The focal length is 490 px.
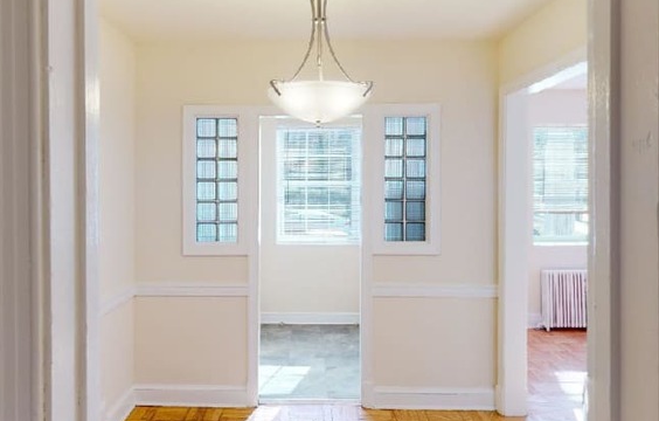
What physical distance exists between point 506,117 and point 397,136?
0.73 metres

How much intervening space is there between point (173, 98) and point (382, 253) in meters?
1.82

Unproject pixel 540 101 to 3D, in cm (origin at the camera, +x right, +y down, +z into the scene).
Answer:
(234, -121, 548)

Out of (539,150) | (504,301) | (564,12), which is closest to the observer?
(564,12)

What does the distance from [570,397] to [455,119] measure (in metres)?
2.21

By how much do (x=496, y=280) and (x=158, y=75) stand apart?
9.06ft

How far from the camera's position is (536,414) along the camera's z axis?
134 inches

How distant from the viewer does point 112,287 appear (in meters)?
3.03

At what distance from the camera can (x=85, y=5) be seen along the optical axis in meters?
0.61

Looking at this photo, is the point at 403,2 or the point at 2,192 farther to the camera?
the point at 403,2

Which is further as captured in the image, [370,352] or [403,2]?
[370,352]

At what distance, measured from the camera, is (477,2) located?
106 inches

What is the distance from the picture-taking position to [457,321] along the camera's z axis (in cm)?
350

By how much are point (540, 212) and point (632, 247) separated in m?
5.52

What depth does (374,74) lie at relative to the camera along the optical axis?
342 centimetres

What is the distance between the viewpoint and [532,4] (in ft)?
8.93

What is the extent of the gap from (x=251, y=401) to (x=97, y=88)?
317 centimetres

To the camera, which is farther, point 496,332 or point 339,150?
point 339,150

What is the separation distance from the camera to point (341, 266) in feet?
18.6

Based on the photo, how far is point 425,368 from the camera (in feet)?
11.5

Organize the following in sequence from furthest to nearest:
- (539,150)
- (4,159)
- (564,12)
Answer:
(539,150) > (564,12) > (4,159)

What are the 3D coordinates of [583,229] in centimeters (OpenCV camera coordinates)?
(286, 22, 560)

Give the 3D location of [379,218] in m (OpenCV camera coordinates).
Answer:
(0.35, 0.05, 3.46)
